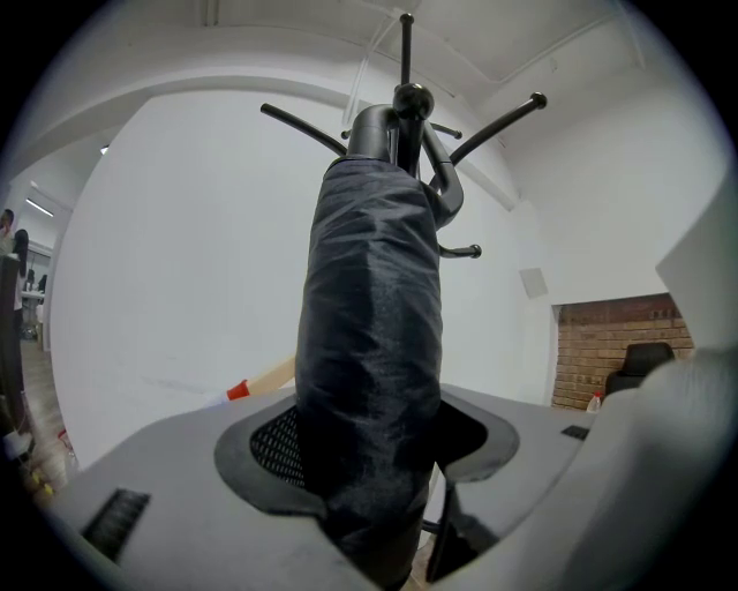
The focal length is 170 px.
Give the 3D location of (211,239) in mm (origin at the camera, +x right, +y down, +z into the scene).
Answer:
(-409, -143, 347)

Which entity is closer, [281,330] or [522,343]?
[281,330]

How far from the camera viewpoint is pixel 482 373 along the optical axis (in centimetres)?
68.1

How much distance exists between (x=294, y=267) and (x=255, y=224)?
0.535ft

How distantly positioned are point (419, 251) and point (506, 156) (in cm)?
221.9

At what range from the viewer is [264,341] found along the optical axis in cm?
37.5

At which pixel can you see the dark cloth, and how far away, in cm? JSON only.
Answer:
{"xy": [369, 346], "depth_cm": 6.3}

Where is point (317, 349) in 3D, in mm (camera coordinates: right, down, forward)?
(-22, 22, 68)

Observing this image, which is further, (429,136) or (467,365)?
(467,365)

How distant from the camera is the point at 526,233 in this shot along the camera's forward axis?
1.003m

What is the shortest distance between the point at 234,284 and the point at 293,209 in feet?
0.846

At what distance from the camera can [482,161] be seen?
2.937 ft

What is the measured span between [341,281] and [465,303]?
0.735 metres

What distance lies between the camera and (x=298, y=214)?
1.463 ft

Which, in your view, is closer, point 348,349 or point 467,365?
point 348,349

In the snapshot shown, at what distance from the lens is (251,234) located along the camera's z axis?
1.284 feet

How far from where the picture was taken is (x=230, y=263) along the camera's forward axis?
36.2cm

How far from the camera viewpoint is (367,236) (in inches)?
2.80
